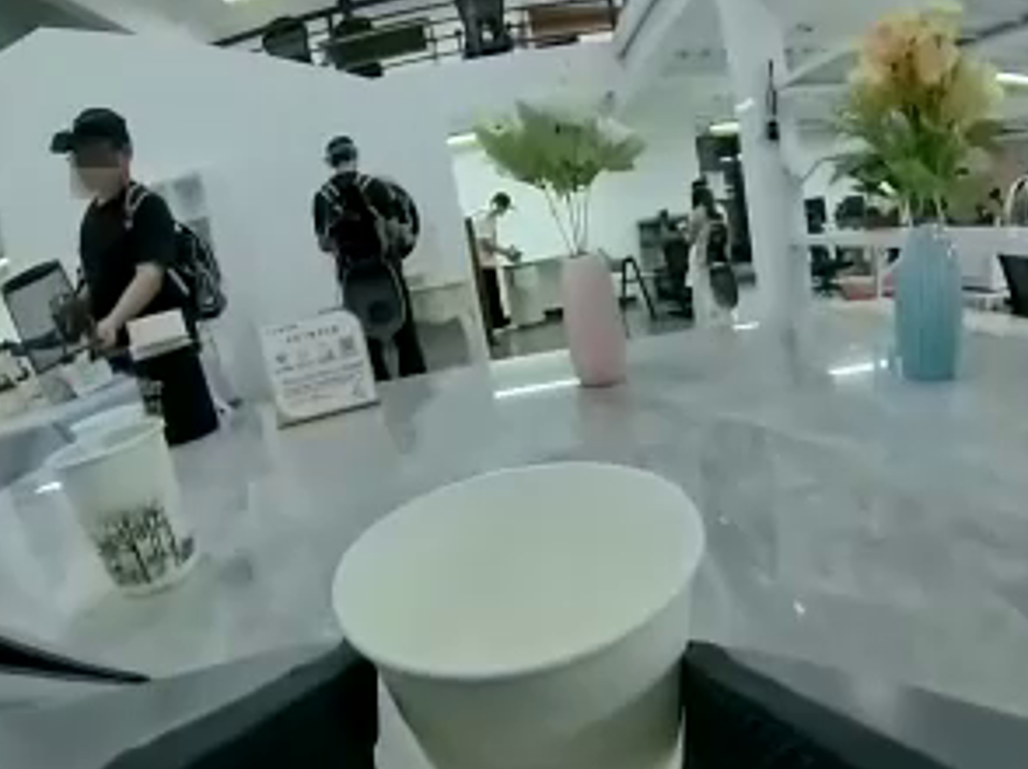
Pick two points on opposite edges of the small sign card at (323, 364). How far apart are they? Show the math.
True size ≈ 11.8 cm
Endpoints: (269, 377), (368, 354)
Size in pixels = sqrt((368 - 269)^2 + (377 - 354)^2) = 102 px
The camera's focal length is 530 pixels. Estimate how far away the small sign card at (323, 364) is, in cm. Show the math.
Distance = focal length * true size / size in pixels = 530 * 11.8 / 102 = 61.3 cm
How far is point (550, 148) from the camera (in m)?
0.485
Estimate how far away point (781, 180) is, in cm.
268.0
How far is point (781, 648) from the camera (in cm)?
16.4
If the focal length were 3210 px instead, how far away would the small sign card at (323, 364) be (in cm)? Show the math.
Distance = focal length * true size / size in pixels = 3210 * 11.8 / 102 = 371.4 cm
